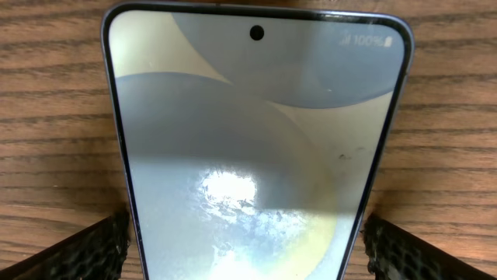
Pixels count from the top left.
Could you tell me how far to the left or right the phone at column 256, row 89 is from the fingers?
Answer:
3 millimeters right
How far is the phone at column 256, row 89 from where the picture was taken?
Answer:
roughly 66 millimeters
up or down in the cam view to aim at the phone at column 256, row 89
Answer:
up
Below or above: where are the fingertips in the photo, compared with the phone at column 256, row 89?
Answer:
below
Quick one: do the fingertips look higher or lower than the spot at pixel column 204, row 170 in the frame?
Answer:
lower
